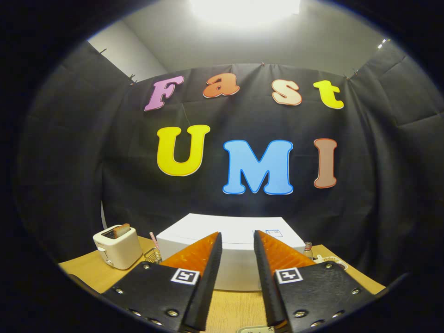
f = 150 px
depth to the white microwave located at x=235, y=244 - 31.9 cm
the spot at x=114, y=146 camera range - 80.3 cm
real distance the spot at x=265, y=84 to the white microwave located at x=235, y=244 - 92.8 cm
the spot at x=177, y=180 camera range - 73.7 cm
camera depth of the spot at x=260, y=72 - 78.0 cm
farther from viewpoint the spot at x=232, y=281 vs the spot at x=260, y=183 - The spot at x=260, y=183
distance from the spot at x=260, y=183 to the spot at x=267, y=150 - 18.0 cm
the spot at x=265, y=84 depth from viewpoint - 75.5 cm
